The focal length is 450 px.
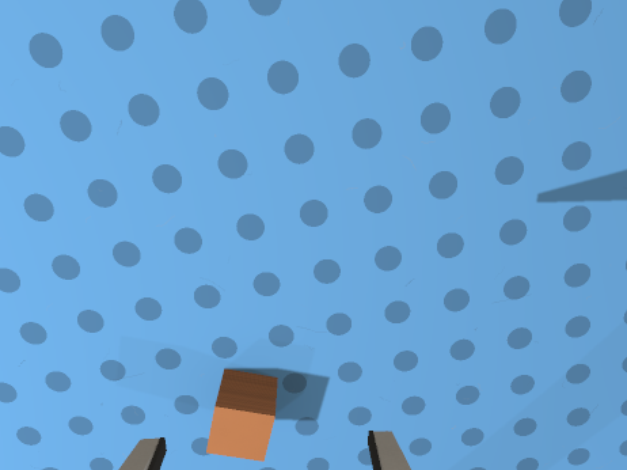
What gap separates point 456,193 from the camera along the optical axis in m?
0.29

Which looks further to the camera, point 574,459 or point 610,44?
point 574,459

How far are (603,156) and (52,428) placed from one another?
0.43 meters

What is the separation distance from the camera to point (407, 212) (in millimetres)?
289

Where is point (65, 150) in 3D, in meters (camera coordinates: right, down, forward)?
(-0.148, -0.051, 0.269)

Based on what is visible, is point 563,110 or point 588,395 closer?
point 563,110

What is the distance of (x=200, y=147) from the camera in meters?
0.27

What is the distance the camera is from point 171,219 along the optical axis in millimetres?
286

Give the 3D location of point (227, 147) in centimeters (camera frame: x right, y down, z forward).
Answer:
(-5.2, -5.3, 27.2)

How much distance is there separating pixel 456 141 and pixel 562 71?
70 mm

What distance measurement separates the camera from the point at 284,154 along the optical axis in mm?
274

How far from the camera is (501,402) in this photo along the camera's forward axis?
344mm

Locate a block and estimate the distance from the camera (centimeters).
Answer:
[243,416], 29.1 centimeters

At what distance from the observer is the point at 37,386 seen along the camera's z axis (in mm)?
326

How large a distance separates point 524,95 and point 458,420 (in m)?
0.24

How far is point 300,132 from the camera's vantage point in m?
0.27

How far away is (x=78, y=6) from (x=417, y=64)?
0.19 meters

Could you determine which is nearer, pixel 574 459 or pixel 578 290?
pixel 578 290
